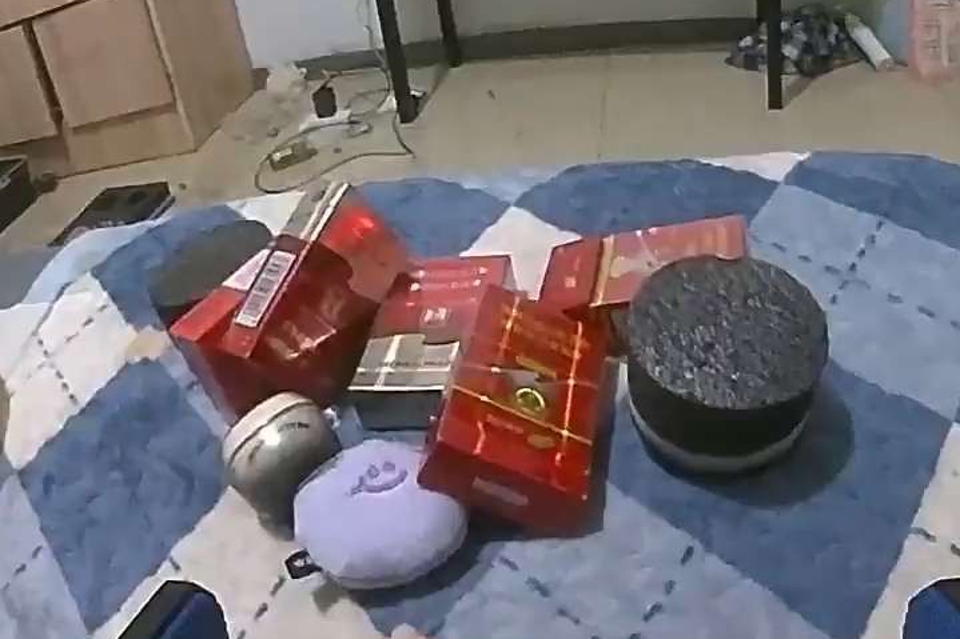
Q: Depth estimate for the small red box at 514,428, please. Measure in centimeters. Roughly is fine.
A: 30 centimeters
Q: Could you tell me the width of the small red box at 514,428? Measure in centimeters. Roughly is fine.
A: 6 centimeters
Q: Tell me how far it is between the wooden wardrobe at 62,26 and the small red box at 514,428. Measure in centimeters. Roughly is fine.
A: 202 centimeters
